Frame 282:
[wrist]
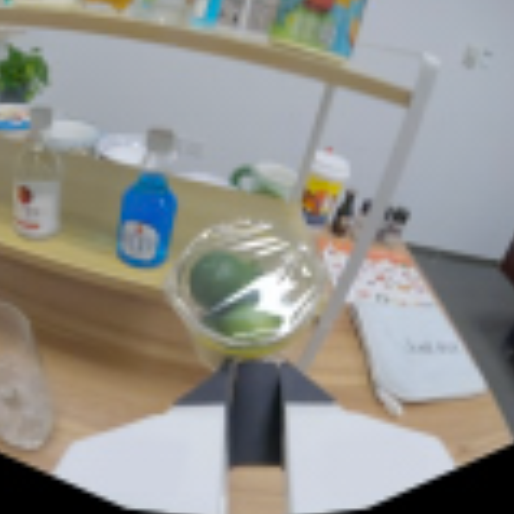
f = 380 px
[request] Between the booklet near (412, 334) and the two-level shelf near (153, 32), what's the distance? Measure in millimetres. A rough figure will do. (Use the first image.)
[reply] 502 mm
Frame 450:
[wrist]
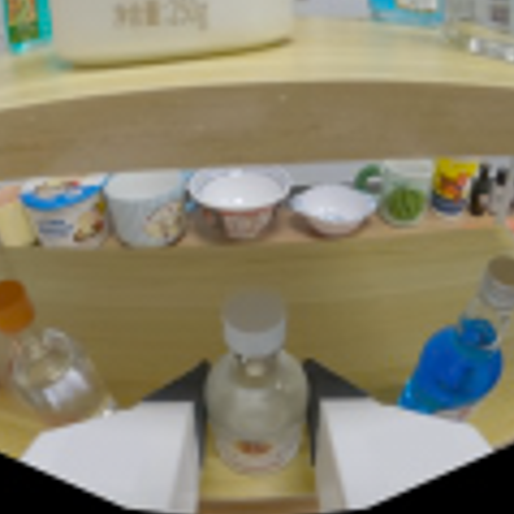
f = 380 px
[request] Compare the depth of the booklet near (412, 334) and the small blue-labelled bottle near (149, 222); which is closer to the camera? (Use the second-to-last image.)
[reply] The small blue-labelled bottle
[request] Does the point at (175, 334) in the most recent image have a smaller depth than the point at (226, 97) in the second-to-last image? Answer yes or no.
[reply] Yes
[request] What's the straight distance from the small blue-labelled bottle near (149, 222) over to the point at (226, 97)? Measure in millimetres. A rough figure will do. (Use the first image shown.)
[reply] 1848 mm
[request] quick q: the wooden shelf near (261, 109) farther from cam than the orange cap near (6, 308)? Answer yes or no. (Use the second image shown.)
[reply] No
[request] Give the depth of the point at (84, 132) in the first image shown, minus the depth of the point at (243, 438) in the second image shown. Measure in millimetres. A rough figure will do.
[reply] 522 mm
